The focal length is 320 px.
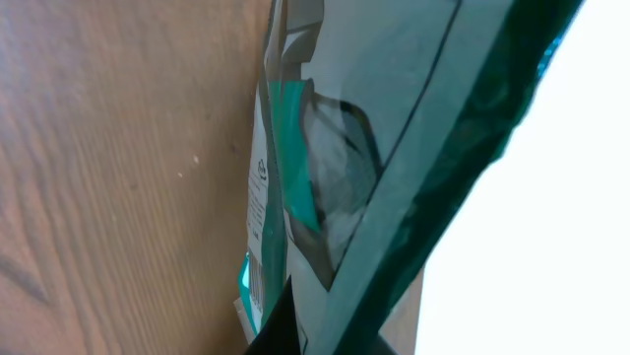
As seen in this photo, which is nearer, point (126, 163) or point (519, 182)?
point (126, 163)

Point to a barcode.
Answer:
(253, 281)

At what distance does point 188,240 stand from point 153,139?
0.098 metres

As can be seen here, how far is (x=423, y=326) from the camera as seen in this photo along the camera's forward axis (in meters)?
0.701

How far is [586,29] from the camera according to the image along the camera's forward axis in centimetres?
35.6

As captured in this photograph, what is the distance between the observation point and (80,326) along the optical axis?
0.828 ft

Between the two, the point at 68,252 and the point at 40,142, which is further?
the point at 68,252

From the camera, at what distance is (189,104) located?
260 millimetres

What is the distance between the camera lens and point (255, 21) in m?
0.276

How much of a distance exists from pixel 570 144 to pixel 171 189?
46.8cm

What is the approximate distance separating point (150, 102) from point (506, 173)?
472 millimetres

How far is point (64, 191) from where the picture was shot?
8.71 inches

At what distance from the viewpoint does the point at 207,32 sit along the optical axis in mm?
253

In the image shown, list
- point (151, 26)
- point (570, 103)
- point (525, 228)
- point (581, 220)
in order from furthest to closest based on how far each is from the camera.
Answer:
1. point (525, 228)
2. point (581, 220)
3. point (570, 103)
4. point (151, 26)

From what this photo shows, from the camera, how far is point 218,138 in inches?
11.20

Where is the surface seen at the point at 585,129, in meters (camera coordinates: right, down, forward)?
(0.332, -0.056, 0.385)

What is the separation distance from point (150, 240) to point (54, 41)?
0.517ft

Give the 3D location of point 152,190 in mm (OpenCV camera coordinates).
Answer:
(-131, 12, 260)
